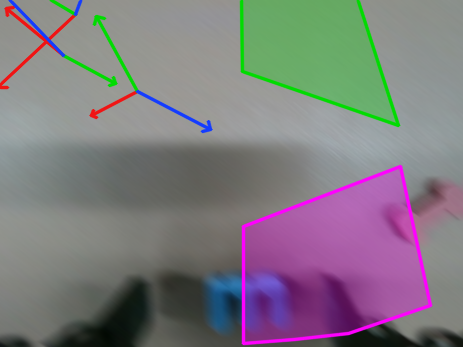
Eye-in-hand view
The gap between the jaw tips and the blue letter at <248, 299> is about 0.02 m.
